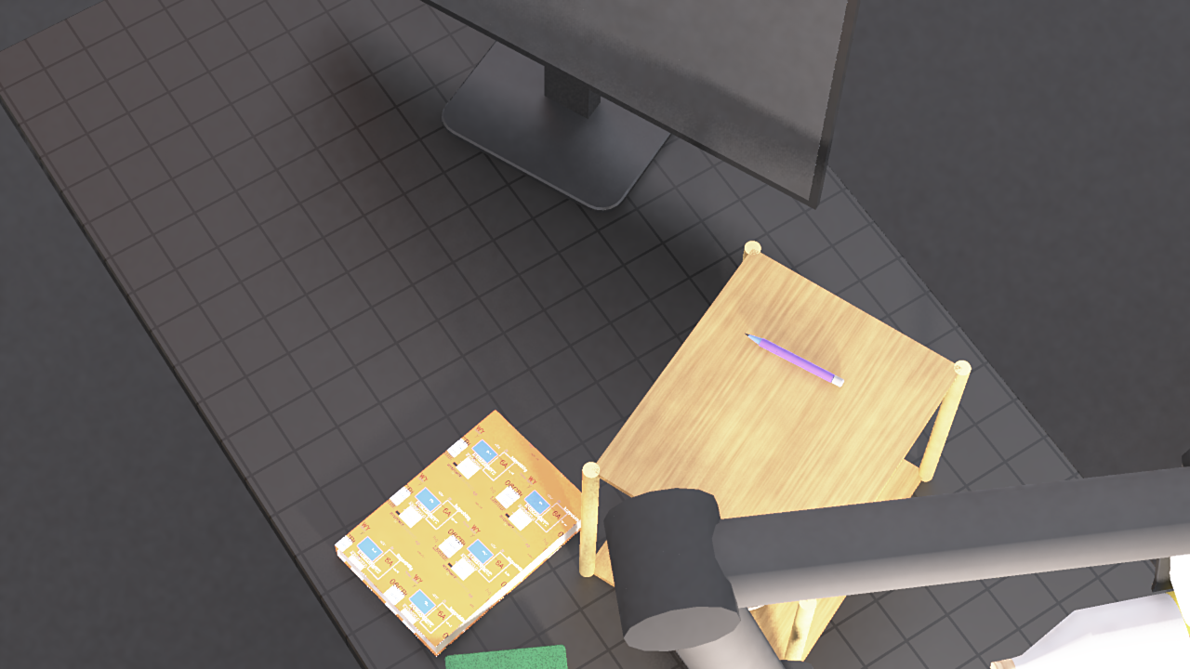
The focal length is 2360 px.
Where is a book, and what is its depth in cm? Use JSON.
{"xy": [464, 531], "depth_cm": 226.3}
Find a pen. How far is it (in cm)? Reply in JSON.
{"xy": [798, 360], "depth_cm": 211.5}
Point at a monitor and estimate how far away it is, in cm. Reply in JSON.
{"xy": [653, 84], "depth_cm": 235.3}
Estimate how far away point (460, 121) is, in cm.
249.8
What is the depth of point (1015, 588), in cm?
227.5
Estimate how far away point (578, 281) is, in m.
2.42
